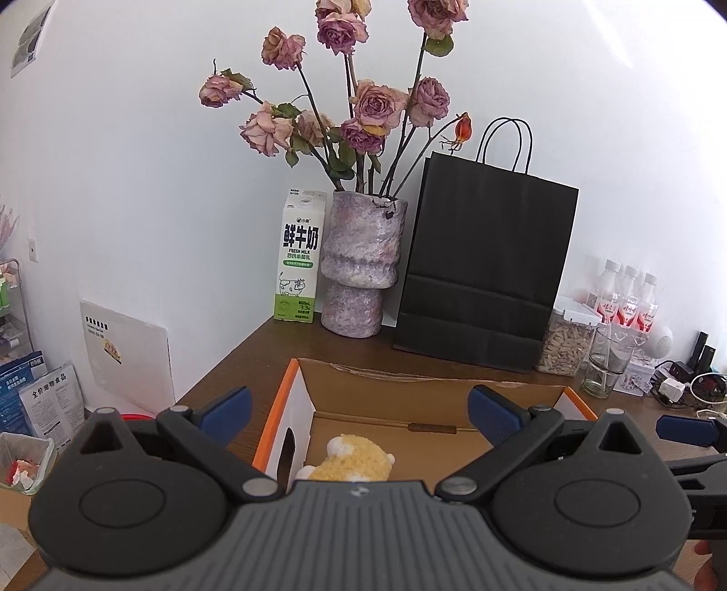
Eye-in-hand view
[INFO] camera depth of the white plastic bottle seen at (604, 296): 55.0 centimetres.
[INFO] the milk carton length: 23.6 centimetres.
[INFO] the milk carton breadth: 7.0 centimetres.
[INFO] distance from the white plastic bottle seen at (604, 296) to the milk carton seen at (304, 214): 59.7 centimetres.
